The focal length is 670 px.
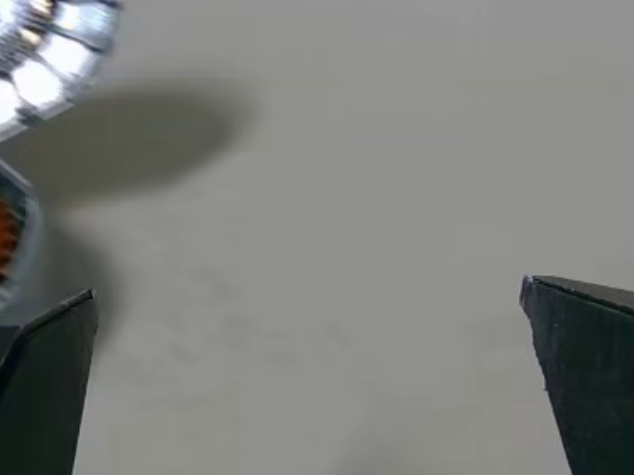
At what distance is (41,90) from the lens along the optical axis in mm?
198

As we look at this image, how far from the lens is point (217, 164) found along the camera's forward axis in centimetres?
22.7

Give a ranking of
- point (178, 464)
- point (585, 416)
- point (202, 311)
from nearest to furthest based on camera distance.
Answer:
point (585, 416) → point (178, 464) → point (202, 311)

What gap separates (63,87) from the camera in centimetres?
19.8

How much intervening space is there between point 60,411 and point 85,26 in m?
0.155

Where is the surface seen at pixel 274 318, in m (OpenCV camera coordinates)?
(-0.012, 0.022, 0.182)

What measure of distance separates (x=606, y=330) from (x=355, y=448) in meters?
0.084

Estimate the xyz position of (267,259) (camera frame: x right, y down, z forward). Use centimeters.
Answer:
(-1.5, 0.7, 19.7)

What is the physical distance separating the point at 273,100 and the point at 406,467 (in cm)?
15.0

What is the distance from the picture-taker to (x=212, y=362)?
17.2 cm

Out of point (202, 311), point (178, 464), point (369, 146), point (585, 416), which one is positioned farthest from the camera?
point (369, 146)

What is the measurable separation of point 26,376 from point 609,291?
74 millimetres

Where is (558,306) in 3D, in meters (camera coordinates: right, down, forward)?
(0.033, 0.010, 0.097)

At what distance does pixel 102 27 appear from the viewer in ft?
0.666

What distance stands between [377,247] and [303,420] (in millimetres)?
61

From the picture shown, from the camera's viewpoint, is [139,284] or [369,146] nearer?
[139,284]

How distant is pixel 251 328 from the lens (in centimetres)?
18.0

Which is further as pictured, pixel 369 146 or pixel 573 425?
pixel 369 146

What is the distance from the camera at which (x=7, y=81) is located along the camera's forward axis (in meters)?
0.199

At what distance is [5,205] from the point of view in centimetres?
18.3

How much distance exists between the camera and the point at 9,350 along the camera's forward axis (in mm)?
71

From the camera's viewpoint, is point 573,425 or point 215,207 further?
point 215,207

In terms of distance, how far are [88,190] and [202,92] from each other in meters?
0.066
